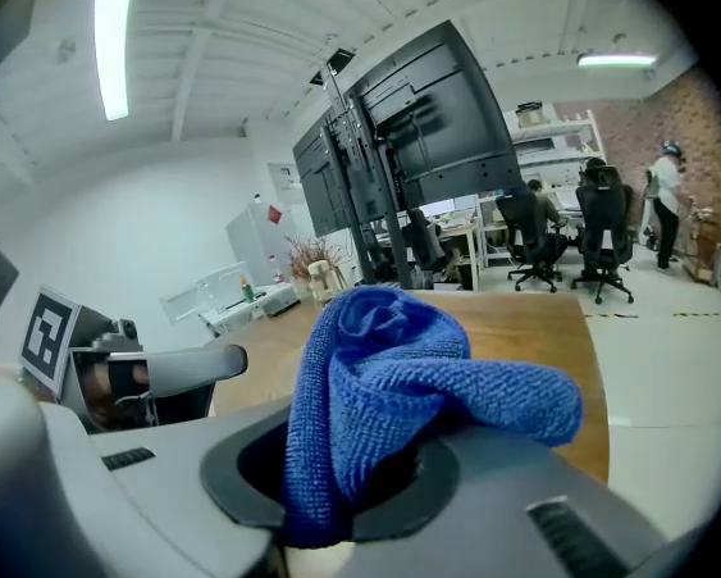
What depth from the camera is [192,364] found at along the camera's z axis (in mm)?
104

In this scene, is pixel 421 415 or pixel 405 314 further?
pixel 405 314

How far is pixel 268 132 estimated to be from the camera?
2.070 metres

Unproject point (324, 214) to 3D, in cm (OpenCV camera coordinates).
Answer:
(-22.1, -47.6, 118.0)

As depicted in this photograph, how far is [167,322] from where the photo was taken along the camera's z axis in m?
1.368

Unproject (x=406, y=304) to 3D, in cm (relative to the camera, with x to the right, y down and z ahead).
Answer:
(2.6, 0.8, 10.8)

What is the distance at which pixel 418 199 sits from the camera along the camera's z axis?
728 mm

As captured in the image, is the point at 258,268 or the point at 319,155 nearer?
the point at 319,155

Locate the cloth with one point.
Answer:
(380, 379)

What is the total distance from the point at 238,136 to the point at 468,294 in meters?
3.006

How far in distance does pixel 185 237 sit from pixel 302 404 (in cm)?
233.3

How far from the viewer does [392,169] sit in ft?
2.434

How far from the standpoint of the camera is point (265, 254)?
1.650m

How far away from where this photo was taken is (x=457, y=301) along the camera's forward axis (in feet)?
1.493

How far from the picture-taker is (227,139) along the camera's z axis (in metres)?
1.741

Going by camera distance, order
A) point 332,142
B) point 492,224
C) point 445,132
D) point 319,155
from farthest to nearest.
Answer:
point 492,224 > point 319,155 > point 332,142 > point 445,132

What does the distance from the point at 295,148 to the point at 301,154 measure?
0.395 ft

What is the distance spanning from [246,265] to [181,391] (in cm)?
130.8
